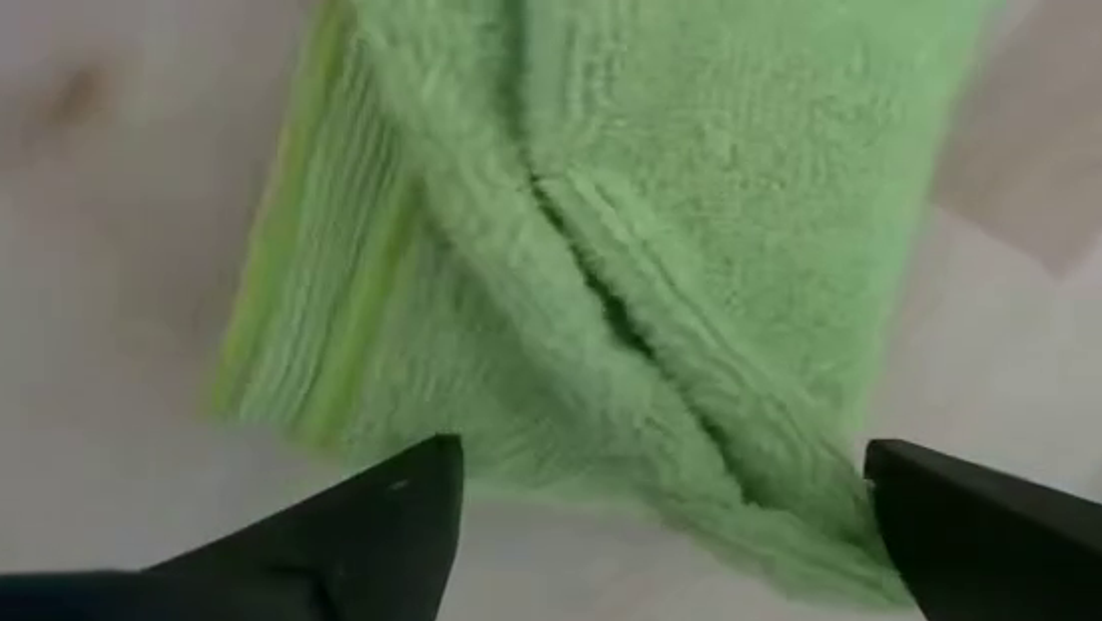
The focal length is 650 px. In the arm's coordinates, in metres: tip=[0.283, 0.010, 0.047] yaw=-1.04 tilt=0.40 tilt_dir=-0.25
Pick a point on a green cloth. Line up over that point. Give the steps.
Green cloth: at (615, 260)
Going straight down, the gripper lands at: (658, 472)
Error right in the image ≈ -0.009 m
Error up in the image ≈ 0.034 m
Image right, in the arm's axes = (cos(yaw), sin(yaw)) = (cos(-1.04), sin(-1.04)) = (0.506, -0.862)
Image up, in the arm's axes = (-sin(yaw), cos(yaw)) = (0.862, 0.506)
Move = error right · image right + error up · image up = -0.009 · (0.506, -0.862) + 0.034 · (0.862, 0.506) = (0.025, 0.025) m
New position = tip + move = (0.283, 0.010) + (0.025, 0.025) = (0.308, 0.035) m
Length of the move = √(0.025² + 0.025²) = 0.035 m
Lined up before the move (within 0.02 m)? 0.035 ≥ 0.02, so no
